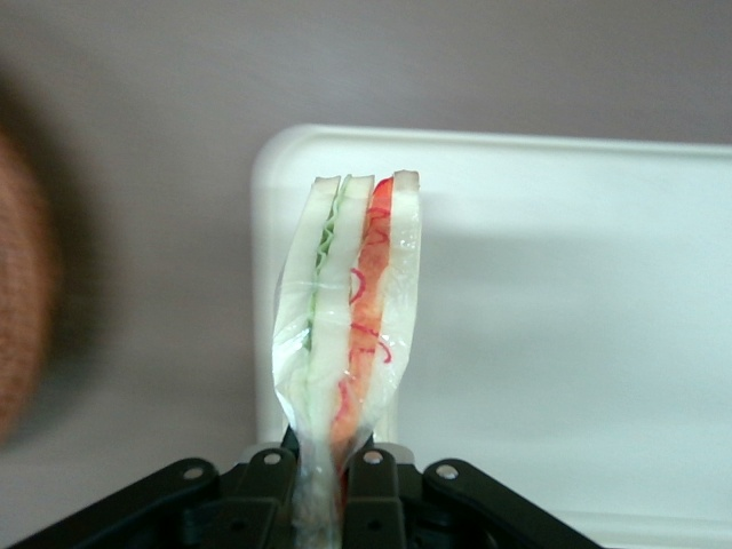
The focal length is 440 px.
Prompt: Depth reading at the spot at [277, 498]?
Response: 9.9 centimetres.

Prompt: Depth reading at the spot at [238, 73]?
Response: 24.2 centimetres.

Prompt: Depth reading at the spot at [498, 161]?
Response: 25.0 centimetres.

